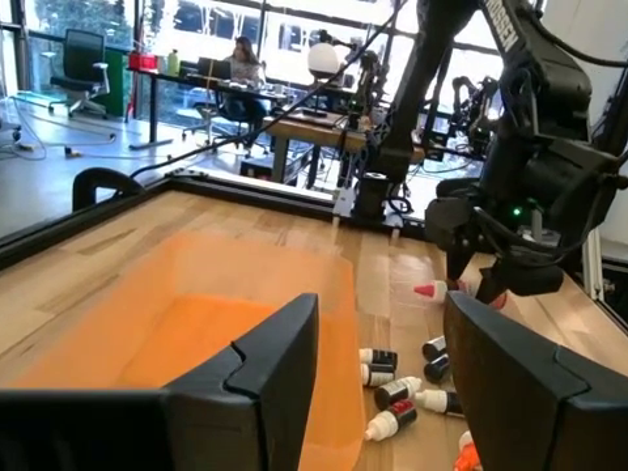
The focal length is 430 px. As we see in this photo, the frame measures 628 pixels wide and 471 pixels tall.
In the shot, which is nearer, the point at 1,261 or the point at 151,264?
the point at 151,264

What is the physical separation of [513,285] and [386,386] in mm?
175

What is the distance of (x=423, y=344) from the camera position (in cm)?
41.5

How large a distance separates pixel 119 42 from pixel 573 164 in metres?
4.779

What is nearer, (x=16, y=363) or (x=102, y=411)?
(x=102, y=411)

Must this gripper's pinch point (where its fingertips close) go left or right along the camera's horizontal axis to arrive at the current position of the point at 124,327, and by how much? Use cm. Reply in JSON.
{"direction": "left", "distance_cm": 16.8}

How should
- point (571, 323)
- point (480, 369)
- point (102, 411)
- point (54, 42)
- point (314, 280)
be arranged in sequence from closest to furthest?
point (102, 411) < point (480, 369) < point (314, 280) < point (571, 323) < point (54, 42)

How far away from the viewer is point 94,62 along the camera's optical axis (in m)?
4.320

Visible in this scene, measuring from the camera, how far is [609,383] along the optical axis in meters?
0.057

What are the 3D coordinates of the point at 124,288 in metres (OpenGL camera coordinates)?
(-0.148, -0.042, -0.345)

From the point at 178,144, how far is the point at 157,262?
410.3cm

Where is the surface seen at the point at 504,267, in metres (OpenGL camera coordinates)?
(0.195, -0.033, -0.419)

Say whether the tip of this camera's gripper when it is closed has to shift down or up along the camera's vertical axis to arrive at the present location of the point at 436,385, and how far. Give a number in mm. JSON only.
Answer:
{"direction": "down", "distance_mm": 116}

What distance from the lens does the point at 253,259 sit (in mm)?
452

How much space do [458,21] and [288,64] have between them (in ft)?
11.181

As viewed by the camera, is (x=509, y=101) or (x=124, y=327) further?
(x=509, y=101)

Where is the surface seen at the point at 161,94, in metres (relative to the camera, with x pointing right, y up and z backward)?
(-1.457, 1.354, -4.199)

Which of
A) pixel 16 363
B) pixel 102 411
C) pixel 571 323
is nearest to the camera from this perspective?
pixel 102 411

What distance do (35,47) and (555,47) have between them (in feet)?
16.935

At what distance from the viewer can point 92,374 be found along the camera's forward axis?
11.90 inches

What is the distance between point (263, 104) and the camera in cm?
366.0

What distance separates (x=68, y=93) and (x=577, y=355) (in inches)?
207.30

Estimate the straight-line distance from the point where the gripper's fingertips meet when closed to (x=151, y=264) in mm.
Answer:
325

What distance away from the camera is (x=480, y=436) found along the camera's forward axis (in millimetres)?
81

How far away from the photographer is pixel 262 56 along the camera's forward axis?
3740 mm

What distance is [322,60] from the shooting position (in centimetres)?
276.1

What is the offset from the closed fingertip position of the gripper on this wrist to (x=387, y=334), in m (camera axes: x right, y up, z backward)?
(0.061, -0.085, -0.340)
